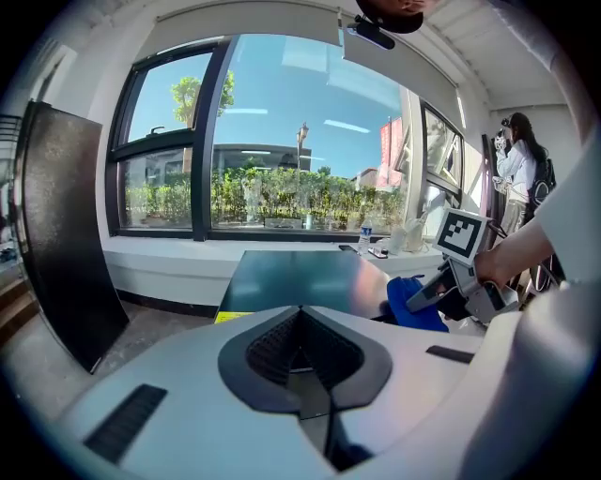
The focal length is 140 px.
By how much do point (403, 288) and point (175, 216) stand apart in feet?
4.144

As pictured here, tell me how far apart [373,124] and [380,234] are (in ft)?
3.021

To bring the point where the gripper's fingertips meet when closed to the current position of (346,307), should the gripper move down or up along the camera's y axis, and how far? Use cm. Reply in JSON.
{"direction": "down", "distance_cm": 8.0}

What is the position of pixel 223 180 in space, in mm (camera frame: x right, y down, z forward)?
(-503, -380, 839)

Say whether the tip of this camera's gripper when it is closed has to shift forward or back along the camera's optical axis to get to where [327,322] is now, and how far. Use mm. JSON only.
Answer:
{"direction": "back", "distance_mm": 31}

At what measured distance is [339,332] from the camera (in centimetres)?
6.7

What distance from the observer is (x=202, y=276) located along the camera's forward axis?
0.611 m

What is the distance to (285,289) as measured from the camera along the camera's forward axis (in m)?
0.294

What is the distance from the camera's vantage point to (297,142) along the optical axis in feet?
2.779

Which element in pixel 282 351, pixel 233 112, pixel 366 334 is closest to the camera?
pixel 366 334

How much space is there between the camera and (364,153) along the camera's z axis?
93.7 centimetres

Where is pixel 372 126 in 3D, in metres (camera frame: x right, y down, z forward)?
(0.577, -0.885, 0.881)

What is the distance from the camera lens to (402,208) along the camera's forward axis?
1.148 meters

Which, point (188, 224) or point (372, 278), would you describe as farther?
point (188, 224)

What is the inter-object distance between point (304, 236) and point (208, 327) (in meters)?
0.899

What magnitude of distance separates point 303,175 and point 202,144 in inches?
26.16

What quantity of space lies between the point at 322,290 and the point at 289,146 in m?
0.913

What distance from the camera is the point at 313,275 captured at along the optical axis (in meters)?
0.363

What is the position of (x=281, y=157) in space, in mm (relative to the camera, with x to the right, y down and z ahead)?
(-118, -534, 861)

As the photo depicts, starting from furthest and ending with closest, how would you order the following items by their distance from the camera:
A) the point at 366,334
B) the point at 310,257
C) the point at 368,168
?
the point at 368,168 → the point at 310,257 → the point at 366,334

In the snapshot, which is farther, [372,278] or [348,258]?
[348,258]

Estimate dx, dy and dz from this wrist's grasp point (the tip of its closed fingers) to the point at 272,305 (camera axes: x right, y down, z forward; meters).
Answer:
(-0.056, 0.069, 0.131)

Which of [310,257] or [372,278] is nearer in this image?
[372,278]

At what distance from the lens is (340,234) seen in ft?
3.335

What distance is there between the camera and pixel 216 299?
0.670 meters

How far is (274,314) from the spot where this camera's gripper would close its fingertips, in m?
0.031

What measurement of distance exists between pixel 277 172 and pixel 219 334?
0.963 metres
